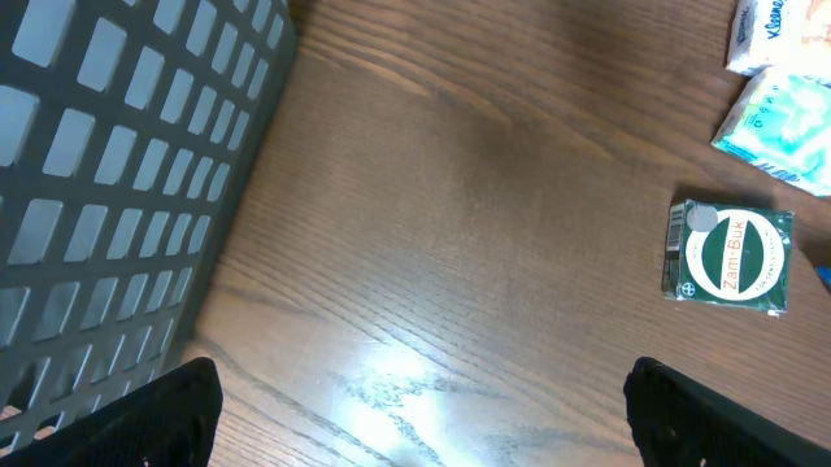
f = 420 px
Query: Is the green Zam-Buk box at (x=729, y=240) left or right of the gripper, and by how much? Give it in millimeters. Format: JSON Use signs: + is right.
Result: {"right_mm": 191}
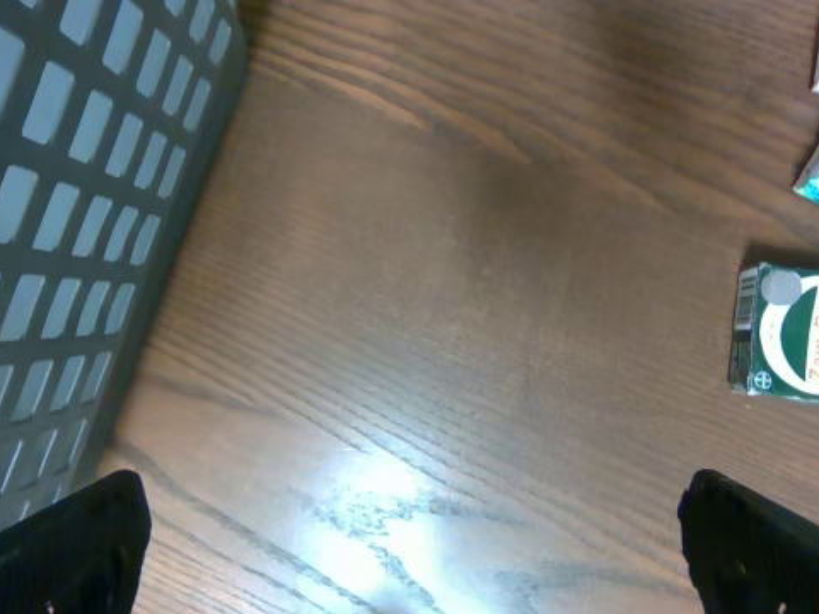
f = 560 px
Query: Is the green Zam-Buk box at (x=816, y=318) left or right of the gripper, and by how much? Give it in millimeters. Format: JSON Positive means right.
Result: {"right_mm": 191}
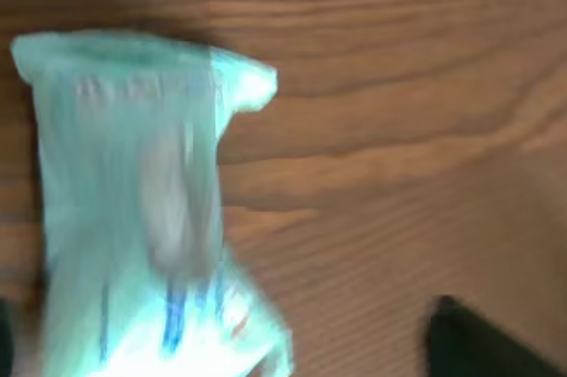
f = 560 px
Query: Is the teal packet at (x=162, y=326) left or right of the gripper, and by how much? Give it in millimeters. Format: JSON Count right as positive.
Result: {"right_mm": -13}
